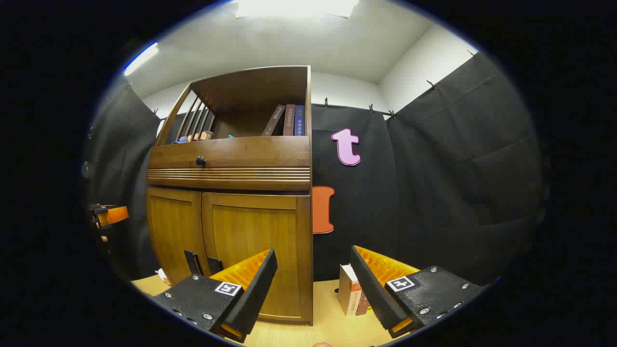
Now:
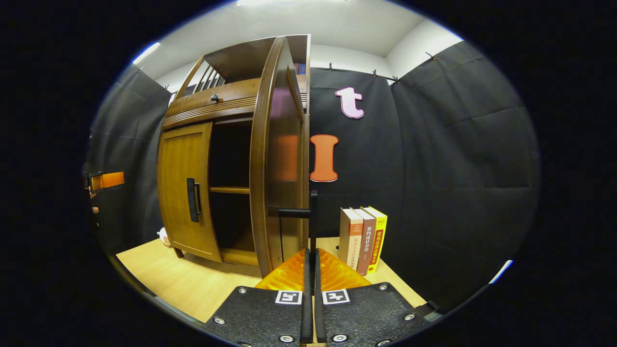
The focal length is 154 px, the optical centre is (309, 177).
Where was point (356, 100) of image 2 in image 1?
[353, 144]
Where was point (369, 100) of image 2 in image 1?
[366, 143]
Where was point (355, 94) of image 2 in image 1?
[352, 137]
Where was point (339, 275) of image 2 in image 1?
on the gripper
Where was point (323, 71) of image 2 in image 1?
[318, 108]
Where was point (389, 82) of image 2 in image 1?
[385, 117]
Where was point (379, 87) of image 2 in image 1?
[375, 126]
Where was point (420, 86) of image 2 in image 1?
[419, 122]
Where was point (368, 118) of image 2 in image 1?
[364, 164]
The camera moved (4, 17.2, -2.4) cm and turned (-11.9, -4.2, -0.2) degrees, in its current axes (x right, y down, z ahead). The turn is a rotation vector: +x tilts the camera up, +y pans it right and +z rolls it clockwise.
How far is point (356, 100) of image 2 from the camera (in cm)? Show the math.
Same point in image 1: (353, 144)
Lens distortion: too large to triangulate
Depth by eye ≈ 100.3 cm
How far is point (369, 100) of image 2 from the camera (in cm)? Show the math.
Same point in image 1: (366, 143)
Lens distortion: too large to triangulate
Depth by eye ≈ 100.5 cm
